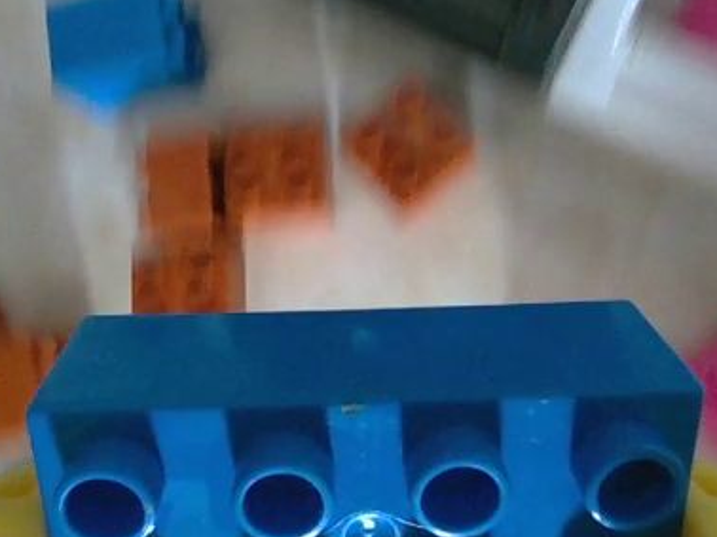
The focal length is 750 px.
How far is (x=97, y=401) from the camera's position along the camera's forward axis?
0.226 ft

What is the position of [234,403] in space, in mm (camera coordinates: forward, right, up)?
(69, -11, -12)

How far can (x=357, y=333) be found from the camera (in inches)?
3.11

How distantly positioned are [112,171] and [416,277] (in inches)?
4.39

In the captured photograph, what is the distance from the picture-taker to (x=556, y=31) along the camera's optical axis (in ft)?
0.63

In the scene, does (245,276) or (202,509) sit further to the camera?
(245,276)

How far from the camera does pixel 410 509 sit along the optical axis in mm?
73

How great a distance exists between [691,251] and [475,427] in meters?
0.18

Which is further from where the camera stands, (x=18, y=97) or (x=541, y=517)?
(x=18, y=97)

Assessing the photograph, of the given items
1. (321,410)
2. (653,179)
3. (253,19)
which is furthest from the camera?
(253,19)

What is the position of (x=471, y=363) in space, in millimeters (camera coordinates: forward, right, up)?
(74, 11, -9)

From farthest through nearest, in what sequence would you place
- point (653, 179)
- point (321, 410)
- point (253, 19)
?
point (253, 19) > point (653, 179) > point (321, 410)

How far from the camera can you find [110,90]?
0.23 meters

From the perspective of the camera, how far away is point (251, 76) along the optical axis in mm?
252

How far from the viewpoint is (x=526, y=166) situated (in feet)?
0.78

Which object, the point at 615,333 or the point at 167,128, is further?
the point at 167,128

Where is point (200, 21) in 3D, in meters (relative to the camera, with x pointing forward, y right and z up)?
(0.252, -0.055, 0.086)

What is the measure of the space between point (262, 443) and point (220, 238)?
0.544 feet

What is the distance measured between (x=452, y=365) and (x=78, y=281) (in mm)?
211

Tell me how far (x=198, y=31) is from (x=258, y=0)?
0.079 feet

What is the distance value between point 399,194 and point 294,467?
0.16 metres

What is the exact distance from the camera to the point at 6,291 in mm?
259

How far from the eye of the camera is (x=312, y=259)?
0.804 feet
